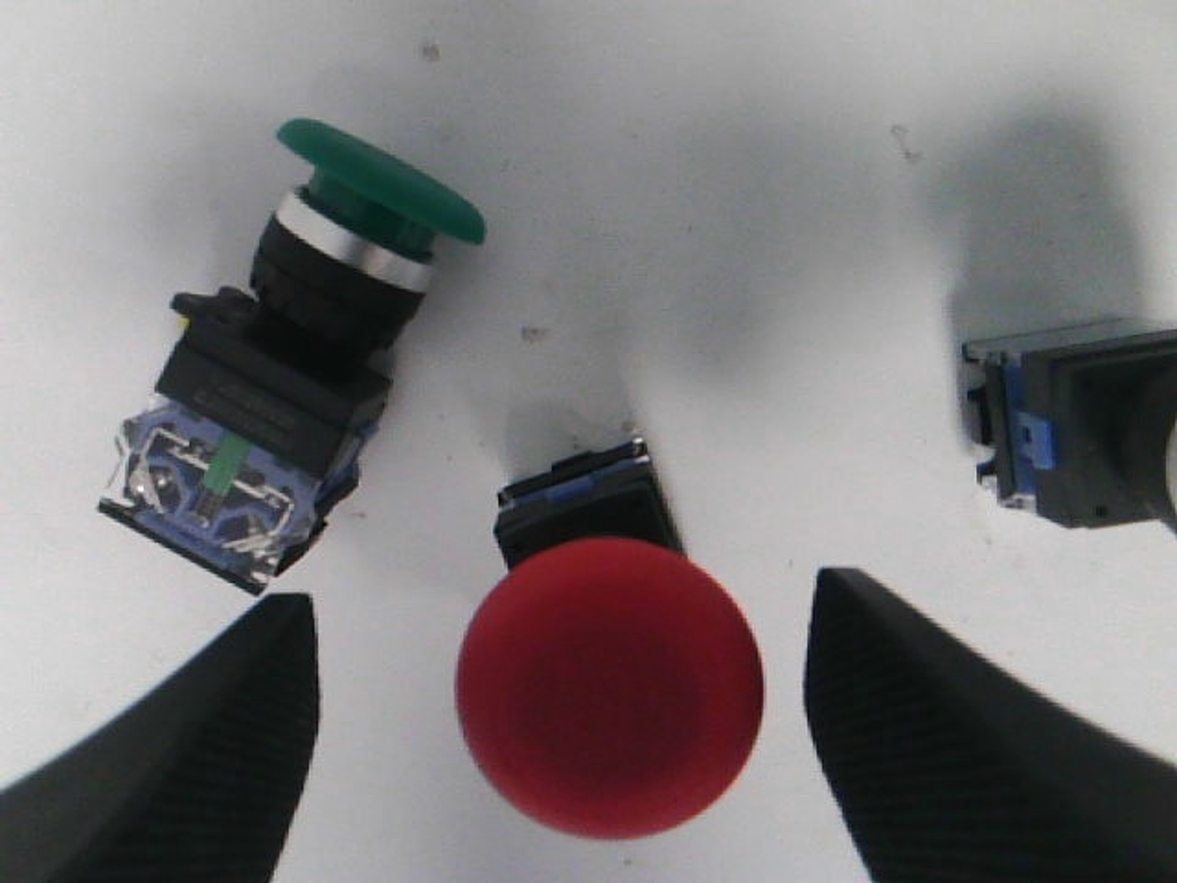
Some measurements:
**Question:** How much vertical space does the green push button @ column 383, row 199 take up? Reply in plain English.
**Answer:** As it sits, the green push button @ column 383, row 199 is 37mm tall.

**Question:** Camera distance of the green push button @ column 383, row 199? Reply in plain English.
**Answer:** The z-distance from the camera to the green push button @ column 383, row 199 is 147mm.

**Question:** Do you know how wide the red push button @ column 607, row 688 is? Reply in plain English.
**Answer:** The red push button @ column 607, row 688 measures 38mm across.

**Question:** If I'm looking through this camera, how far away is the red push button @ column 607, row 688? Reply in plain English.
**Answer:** The estimated depth of the red push button @ column 607, row 688 from the camera is 114mm.

